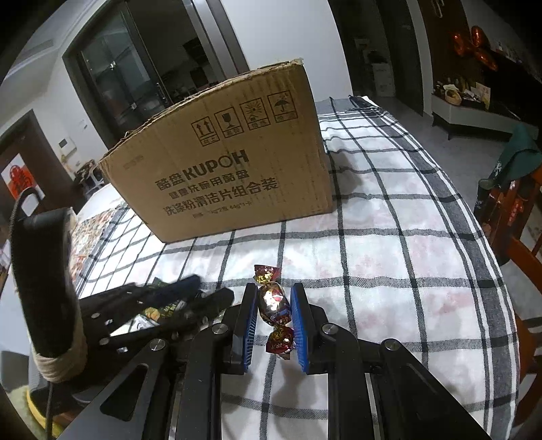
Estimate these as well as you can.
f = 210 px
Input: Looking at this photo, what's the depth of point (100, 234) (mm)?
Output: 417 mm from the camera.
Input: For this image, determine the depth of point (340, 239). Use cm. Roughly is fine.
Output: Approximately 19 cm.
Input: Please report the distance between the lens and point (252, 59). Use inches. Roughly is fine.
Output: It's about 37 in away.
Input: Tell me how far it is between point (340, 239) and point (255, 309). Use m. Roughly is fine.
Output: approx 0.12 m
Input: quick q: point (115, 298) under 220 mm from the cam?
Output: yes
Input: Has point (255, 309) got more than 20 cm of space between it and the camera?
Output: no
